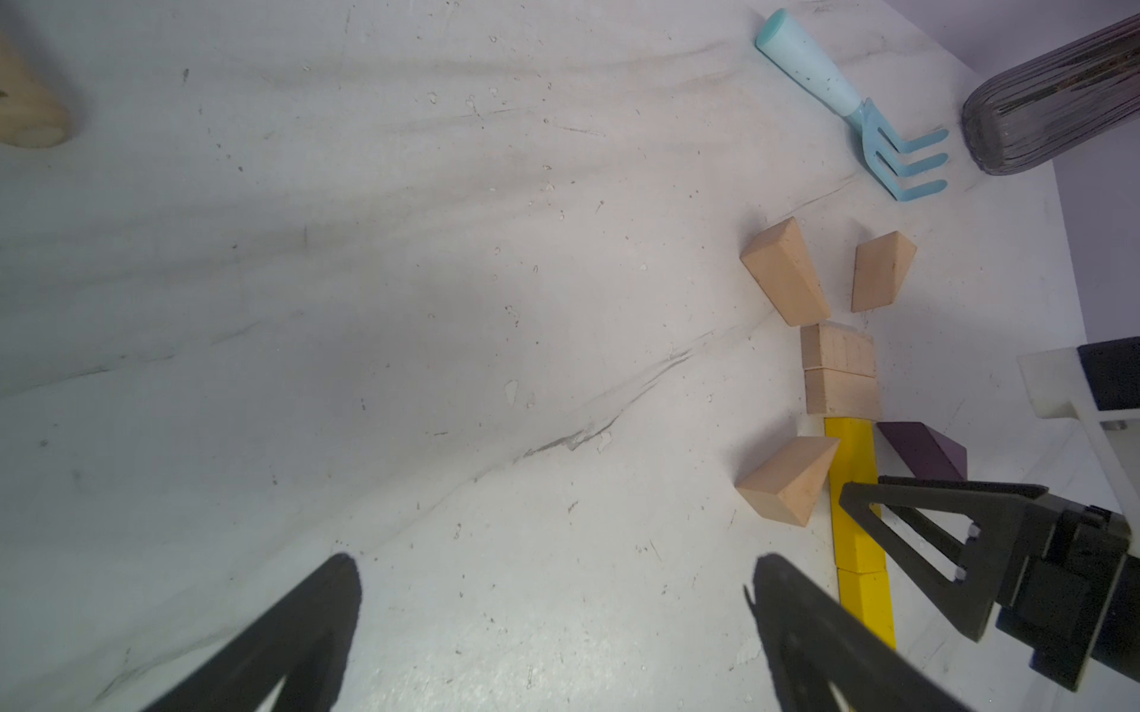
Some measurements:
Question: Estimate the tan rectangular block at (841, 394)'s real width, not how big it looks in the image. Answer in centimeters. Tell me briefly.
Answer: Maybe 2.9 centimetres.

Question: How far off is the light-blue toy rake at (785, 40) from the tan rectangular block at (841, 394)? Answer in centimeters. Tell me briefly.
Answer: roughly 25.1 centimetres

